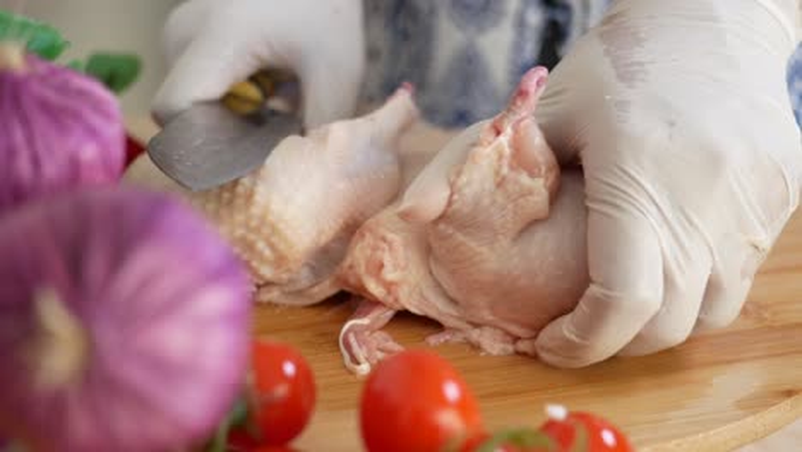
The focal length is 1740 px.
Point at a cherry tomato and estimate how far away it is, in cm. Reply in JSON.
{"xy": [280, 392], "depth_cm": 55.7}
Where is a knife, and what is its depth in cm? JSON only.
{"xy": [221, 137], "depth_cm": 81.7}
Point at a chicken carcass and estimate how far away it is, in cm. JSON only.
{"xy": [475, 242], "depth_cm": 77.4}
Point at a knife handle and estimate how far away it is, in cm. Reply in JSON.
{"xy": [254, 91], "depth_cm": 89.3}
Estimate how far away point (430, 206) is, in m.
0.760
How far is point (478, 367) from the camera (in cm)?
78.0
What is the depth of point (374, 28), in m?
1.030
